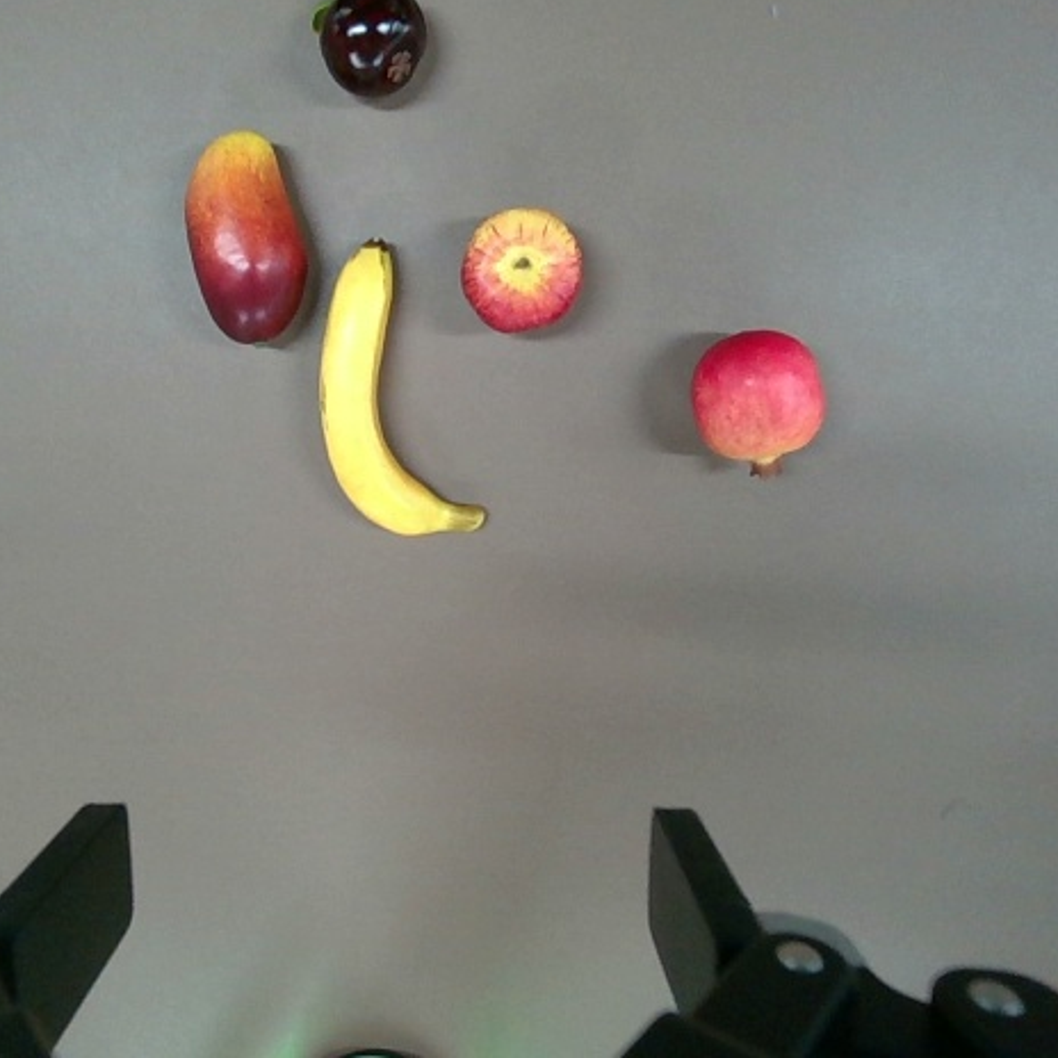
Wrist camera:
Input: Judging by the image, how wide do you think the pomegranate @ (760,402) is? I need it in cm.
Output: roughly 7.5 centimetres
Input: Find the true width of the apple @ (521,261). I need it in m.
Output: Probably around 0.067 metres.
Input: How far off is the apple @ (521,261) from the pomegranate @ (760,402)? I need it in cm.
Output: Around 15.6 centimetres.
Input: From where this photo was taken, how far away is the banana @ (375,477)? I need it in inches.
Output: The banana @ (375,477) sits about 21.9 inches away.
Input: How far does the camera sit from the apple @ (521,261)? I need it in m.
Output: The apple @ (521,261) sits about 0.494 metres away.
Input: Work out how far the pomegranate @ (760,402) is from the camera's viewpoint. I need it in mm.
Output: It's roughly 496 millimetres from the lens.
